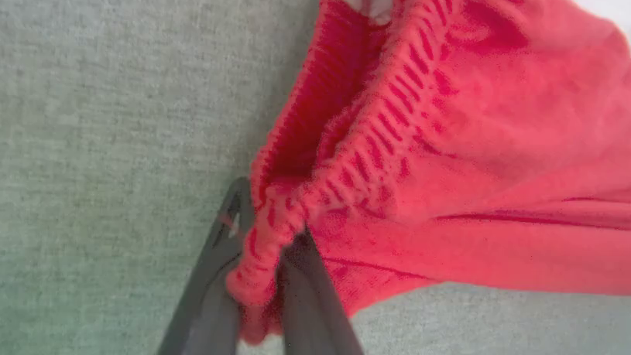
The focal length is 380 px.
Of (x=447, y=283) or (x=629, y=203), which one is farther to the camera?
(x=629, y=203)

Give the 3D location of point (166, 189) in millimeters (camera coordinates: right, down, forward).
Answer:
(-39, 3, 95)

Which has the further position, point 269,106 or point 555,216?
point 555,216

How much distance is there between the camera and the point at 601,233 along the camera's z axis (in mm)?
196

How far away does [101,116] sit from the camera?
0.276 ft

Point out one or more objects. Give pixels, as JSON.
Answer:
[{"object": "ribbed elastic waistband", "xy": [363, 151]}]

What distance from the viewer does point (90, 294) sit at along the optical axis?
0.292 feet

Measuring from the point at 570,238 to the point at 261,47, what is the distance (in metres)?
0.161

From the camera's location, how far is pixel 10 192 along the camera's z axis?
0.250 feet

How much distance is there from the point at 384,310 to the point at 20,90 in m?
0.130

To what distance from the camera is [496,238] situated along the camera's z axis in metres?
0.159

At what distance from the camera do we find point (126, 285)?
0.093 m

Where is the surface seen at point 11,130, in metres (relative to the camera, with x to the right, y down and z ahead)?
(-0.069, -0.011, 0.075)

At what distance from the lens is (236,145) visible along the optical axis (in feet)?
0.337

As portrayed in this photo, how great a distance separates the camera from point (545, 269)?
0.180 meters

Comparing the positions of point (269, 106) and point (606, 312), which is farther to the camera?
point (606, 312)

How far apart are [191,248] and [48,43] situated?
63mm
